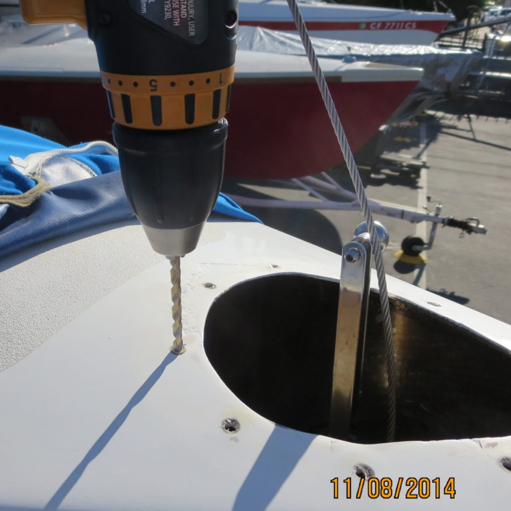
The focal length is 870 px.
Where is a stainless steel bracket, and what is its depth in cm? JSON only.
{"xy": [351, 326], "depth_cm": 39.0}
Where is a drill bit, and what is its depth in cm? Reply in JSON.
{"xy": [176, 306], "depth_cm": 37.7}
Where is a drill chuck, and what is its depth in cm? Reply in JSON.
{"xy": [172, 180], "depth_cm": 34.4}
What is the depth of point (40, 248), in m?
0.46
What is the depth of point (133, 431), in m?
0.35
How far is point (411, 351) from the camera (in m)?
0.44
